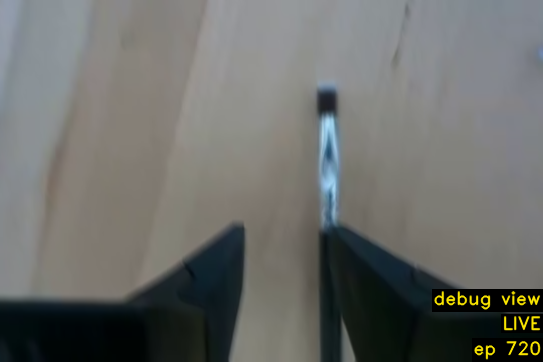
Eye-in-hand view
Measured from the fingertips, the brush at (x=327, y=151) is 3.7 centimetres away.
